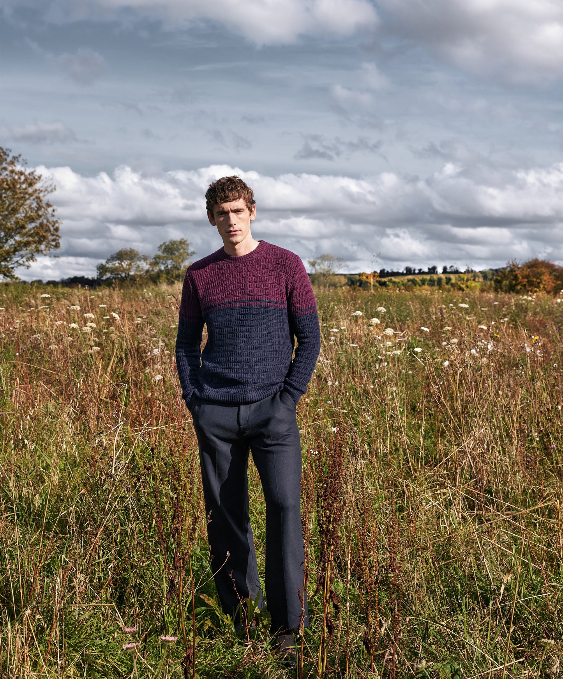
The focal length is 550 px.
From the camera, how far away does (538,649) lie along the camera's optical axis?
240cm

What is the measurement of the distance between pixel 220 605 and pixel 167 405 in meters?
1.96

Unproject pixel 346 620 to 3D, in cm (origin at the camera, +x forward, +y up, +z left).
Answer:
(239, -123, -29)

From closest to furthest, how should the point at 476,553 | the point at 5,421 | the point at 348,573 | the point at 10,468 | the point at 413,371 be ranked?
the point at 348,573, the point at 476,553, the point at 10,468, the point at 5,421, the point at 413,371

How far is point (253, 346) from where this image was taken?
8.61 ft

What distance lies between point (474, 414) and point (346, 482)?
1.79 meters

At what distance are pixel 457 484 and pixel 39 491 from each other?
2.69 m

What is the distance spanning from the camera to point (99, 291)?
12.6 meters

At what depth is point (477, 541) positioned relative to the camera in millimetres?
2877

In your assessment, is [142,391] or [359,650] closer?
[359,650]

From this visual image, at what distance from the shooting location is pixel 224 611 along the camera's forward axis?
9.12ft

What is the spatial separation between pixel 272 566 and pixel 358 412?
2.32 meters

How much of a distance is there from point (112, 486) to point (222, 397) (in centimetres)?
109

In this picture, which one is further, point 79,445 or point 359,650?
point 79,445

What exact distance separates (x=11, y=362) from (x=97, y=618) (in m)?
4.12

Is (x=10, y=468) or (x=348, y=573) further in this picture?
(x=10, y=468)

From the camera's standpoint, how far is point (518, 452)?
399 centimetres

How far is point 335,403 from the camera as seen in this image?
16.1 feet

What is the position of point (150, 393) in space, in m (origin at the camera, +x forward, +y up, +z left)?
(4.86, -0.48, 1.17)

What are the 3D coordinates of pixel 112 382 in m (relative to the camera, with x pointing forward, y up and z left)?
(5.03, -0.40, 1.56)

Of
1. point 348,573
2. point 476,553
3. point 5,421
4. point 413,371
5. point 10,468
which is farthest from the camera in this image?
point 413,371

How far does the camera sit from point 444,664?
7.48 ft

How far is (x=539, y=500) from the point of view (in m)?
3.65
